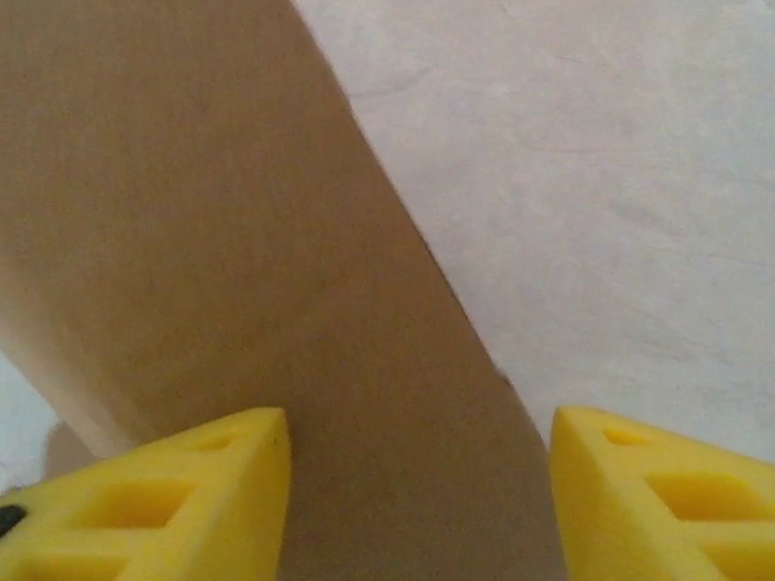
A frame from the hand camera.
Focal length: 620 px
Would you say the cardboard at (157,202) is left or right of the gripper? left
Does the robot need to move its hand up or down, as its camera sees things, to point at the cardboard at (157,202)? up
the depth at the cardboard at (157,202)? (Unit: inches) No need to be exact. Say it as you would aloud. three inches
